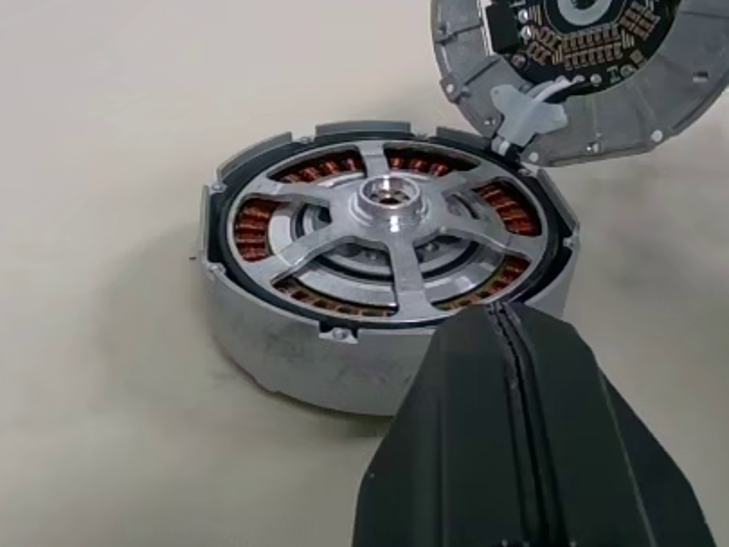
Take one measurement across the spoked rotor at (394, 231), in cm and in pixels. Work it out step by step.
True span ≈ 8.5 cm
Edge pixels: (231, 214), (548, 248)
Span in pixels = √((548 − 231)² + (248 − 214)²) = 319 px
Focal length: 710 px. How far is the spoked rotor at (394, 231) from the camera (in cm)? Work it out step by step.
Depth = focal length × true span ÷ span in pixels = 710 × 8.5 ÷ 319 = 18.9 cm
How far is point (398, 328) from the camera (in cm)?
16.0
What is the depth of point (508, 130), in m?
0.196
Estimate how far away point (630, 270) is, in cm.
23.6
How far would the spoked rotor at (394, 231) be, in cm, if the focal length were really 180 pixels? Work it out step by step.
Depth = focal length × true span ÷ span in pixels = 180 × 8.5 ÷ 319 = 4.8 cm
